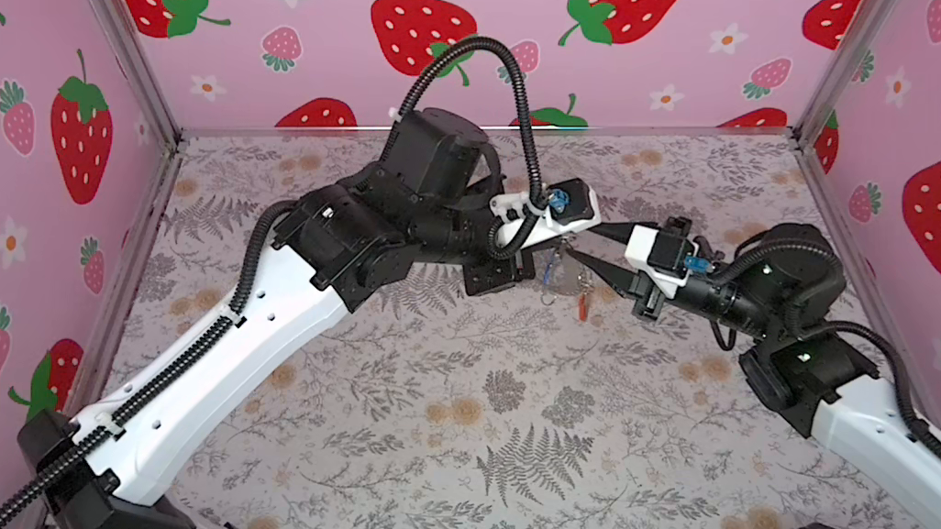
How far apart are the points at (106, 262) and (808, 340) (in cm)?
99.1
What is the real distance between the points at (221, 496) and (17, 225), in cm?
42.7
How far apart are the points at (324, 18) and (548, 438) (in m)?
0.734
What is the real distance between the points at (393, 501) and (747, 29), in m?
0.912
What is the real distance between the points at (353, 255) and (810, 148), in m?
1.117
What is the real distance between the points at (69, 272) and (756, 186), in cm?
112.0
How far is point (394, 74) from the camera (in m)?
1.178
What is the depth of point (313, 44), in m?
1.136
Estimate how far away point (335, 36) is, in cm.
113.1
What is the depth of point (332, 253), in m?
0.465
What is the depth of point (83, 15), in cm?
102.4
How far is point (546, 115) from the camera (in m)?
1.238
